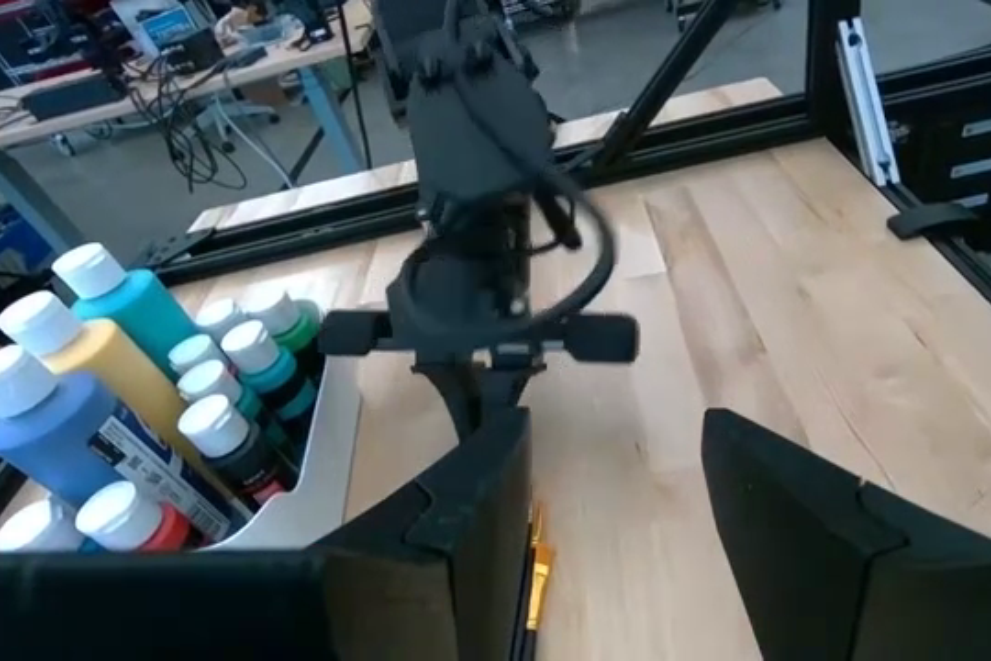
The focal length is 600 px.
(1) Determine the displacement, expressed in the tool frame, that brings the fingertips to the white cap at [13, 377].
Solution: left: 26.3 cm; down: 5.4 cm; forward: 14.8 cm
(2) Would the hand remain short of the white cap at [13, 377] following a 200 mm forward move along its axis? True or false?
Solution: false
